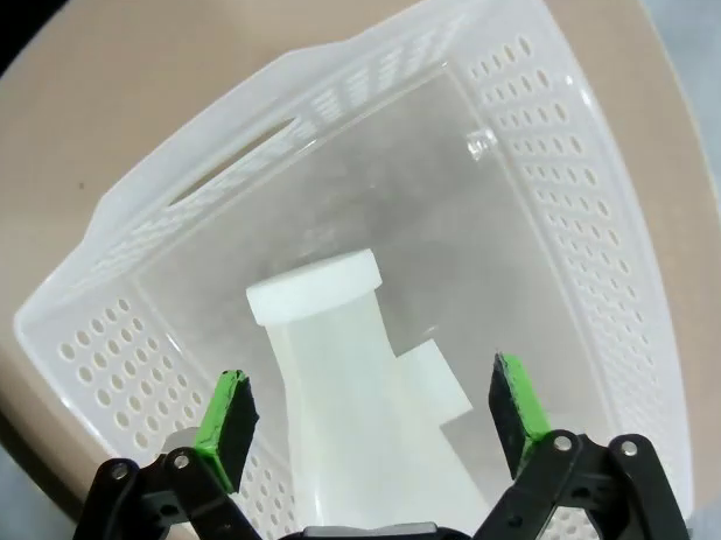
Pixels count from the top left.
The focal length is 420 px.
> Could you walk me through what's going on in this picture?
A black gripper with green-edged fingers hovers over a white basket with perforated sides, which sits on a beige surface. Inside the basket is a white bottle-like object with a wide cap, and a smaller white blocky shape sticks out beside it.
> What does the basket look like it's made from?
It looks like it's made of plastic.
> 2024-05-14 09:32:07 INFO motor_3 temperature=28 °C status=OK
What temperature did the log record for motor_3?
The log recorded 28 °C for motor_3.
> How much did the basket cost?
Can't tell from the photo.
> depth of the spot at (104, 395)
0.146 m
> What is the distance between the camera and the spot at (182, 261)?
0.189 m
